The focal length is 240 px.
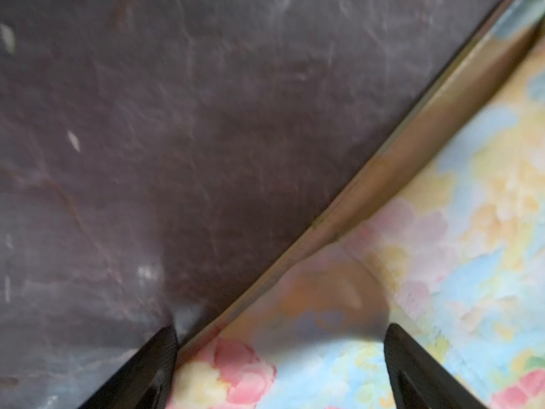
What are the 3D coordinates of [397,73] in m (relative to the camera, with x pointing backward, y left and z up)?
(-0.078, -0.041, 0.040)

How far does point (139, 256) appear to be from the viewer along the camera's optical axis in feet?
0.296

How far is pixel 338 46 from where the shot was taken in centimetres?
7.5

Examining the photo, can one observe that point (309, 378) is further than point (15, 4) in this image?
Yes

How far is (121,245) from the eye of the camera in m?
0.089

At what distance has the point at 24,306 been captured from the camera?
9.3cm

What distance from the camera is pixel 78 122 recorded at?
7.7 cm

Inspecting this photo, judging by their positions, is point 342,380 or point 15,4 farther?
point 342,380

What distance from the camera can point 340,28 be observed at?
0.074 meters

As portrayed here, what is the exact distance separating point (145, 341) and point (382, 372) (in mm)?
99

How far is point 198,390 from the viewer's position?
0.317 feet

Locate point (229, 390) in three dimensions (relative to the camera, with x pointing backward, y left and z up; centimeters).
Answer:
(-9.7, 1.7, -6.8)

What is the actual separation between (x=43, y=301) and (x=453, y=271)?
0.155 metres

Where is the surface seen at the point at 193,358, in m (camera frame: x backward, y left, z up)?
(-0.096, 0.030, -0.055)

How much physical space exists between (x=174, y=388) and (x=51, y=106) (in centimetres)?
10.1

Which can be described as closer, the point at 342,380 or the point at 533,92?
the point at 533,92

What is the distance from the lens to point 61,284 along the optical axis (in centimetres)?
9.1

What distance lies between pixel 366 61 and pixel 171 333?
0.369 ft

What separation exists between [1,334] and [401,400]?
14.6cm

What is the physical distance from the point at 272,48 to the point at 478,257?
10.4 cm

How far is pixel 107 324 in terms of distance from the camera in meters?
0.097
